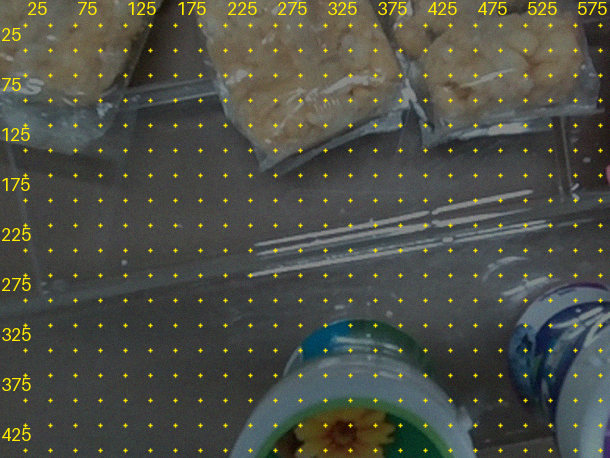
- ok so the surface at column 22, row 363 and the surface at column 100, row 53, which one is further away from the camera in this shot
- The surface at column 22, row 363
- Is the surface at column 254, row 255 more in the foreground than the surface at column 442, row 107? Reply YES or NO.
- NO
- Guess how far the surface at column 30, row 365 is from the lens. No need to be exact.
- Approx. 31 cm
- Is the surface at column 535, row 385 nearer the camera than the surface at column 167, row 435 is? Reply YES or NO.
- YES
